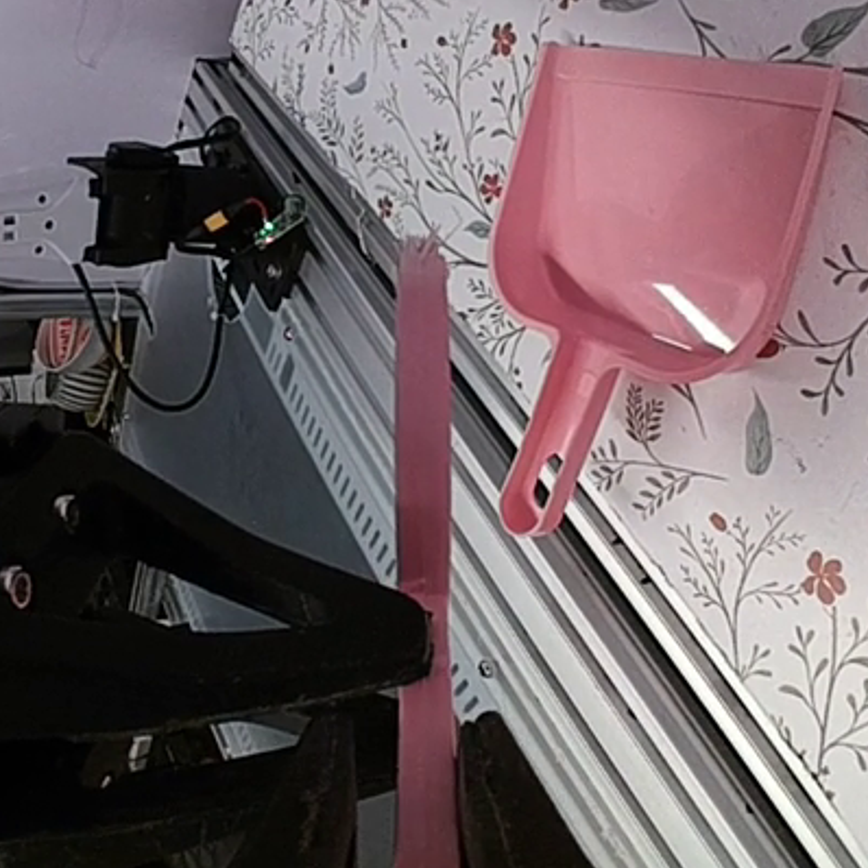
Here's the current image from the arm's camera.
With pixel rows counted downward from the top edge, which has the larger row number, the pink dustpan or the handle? The handle.
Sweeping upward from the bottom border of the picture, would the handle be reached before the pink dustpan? Yes.
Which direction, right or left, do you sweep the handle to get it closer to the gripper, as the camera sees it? Left.
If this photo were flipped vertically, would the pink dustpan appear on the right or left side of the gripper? Right.
